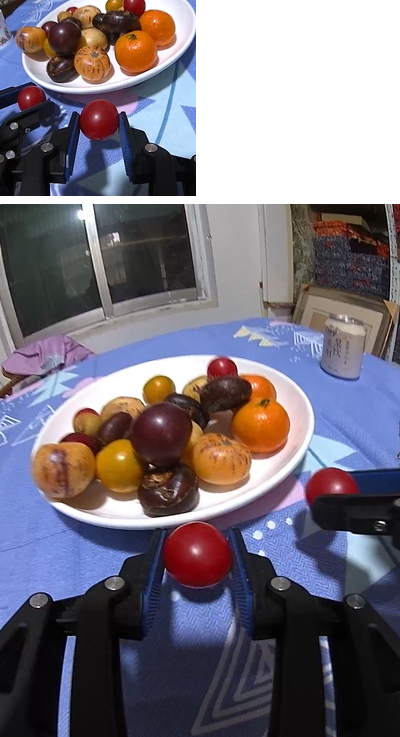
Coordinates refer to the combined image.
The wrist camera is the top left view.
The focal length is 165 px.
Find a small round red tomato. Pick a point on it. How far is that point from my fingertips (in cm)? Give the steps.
Where the fingertips would meet: pixel (101, 120), depth ≈ 12.9 cm
Small round red tomato: pixel (98, 119), depth ≈ 10.8 cm
Ahead = object depth − fingertip depth = 10.8 − 12.9 = -2.1 cm
Right of the fingertips ≈ -0.2 cm
Down from the fingertips ≈ -0.7 cm
Total distance = √(ahead² + right² + down²) = √((-2.1)² + (-0.2)² + (-0.7)²) = 2.2 cm
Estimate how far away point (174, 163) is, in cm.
6.9
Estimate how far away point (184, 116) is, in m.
0.14
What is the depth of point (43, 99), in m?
0.15
